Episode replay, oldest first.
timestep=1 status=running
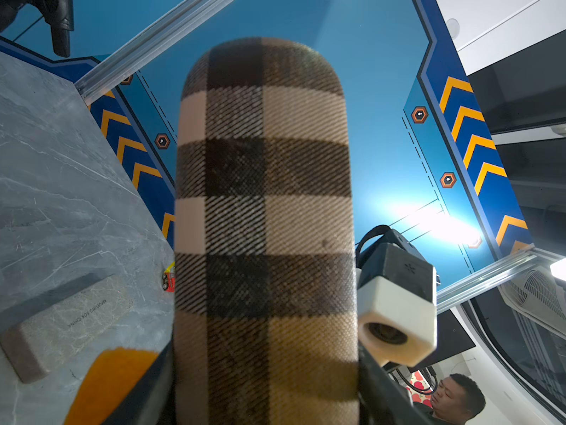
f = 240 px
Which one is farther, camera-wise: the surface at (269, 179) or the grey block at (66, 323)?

The grey block at (66, 323)

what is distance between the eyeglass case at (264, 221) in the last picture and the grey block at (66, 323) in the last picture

37.6 centimetres

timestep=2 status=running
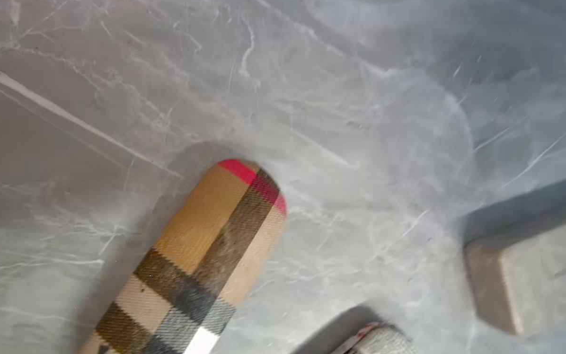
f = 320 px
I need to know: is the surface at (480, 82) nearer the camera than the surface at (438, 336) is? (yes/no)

No

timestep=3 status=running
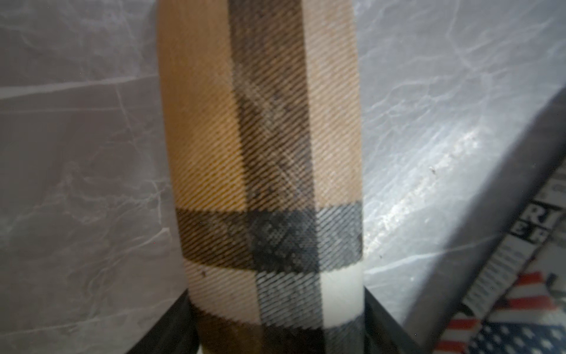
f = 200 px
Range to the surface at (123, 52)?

8.4 centimetres

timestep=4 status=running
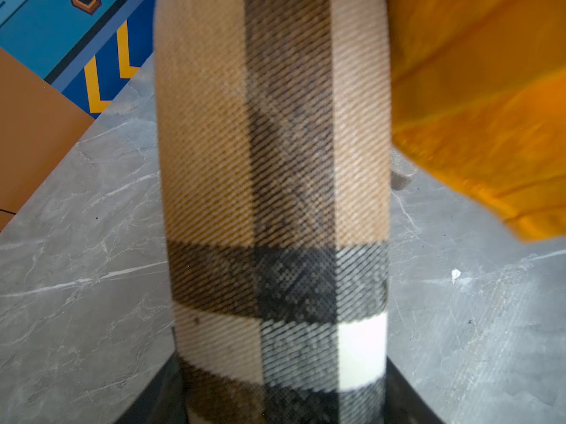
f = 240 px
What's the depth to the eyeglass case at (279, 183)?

5.7 centimetres

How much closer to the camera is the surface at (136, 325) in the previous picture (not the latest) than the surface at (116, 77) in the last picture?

32.7 centimetres

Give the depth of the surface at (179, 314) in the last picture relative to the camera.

7.0 centimetres

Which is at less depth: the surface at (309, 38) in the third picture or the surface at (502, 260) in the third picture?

The surface at (309, 38) in the third picture

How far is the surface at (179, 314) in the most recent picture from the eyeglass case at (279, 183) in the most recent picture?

4.7 centimetres

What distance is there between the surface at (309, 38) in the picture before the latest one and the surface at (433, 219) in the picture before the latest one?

8.8 centimetres

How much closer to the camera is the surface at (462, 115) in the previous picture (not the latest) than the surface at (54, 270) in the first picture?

25.6 centimetres

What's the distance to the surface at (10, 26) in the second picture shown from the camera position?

19.4 centimetres

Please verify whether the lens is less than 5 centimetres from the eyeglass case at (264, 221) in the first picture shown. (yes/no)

No

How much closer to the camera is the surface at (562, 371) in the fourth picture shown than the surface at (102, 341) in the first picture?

15.8 centimetres

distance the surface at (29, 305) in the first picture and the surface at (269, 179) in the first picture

41.2 centimetres

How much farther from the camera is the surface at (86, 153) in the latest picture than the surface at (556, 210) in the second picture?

10.9 centimetres

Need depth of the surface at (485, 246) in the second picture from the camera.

25.2 centimetres

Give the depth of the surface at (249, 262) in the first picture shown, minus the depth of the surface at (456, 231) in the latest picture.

-18.1 centimetres

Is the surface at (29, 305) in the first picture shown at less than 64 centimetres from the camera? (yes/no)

Yes

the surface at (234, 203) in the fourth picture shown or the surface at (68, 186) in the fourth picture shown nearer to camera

The surface at (234, 203) in the fourth picture shown

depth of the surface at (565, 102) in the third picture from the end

31.7 centimetres

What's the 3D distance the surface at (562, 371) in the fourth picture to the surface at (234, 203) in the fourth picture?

30.6 centimetres

